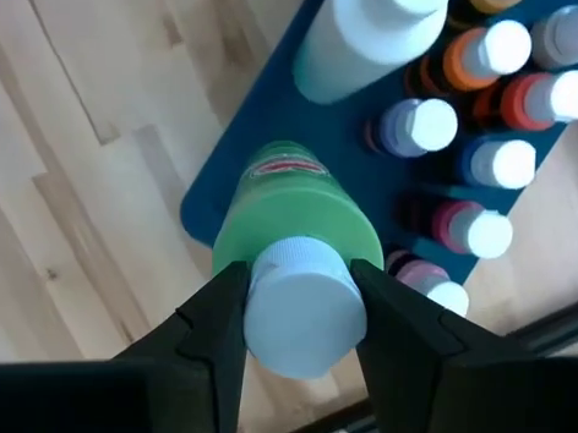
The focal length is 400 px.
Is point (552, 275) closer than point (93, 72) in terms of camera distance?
No

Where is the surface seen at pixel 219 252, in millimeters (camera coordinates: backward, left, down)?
(-114, 20, 10)

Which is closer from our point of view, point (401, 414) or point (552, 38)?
point (401, 414)

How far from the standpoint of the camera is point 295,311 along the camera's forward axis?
0.088 metres

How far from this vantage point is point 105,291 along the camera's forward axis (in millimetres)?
304

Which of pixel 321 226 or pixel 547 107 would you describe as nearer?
pixel 321 226

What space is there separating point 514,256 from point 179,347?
350 mm

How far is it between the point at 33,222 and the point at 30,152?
5.2 cm

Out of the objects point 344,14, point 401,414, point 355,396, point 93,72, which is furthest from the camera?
point 355,396

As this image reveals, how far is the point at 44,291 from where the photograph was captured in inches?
11.74

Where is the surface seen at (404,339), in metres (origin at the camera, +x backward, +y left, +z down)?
(-0.075, -0.021, 0.023)

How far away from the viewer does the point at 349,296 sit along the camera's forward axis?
0.287ft

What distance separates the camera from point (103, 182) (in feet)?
0.962

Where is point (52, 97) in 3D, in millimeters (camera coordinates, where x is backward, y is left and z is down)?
(-280, 173, -87)

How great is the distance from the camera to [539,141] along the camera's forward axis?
0.865 feet

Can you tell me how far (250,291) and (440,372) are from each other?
4.3 centimetres

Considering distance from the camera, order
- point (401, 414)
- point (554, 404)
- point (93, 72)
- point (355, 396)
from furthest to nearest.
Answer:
point (355, 396) > point (93, 72) > point (401, 414) > point (554, 404)

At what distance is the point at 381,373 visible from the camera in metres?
0.086

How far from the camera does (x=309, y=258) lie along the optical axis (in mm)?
93

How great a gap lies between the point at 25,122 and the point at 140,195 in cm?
9.7

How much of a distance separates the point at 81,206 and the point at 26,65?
0.107 meters

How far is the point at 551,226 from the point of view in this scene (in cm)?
34.4

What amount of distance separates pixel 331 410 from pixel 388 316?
29.8cm
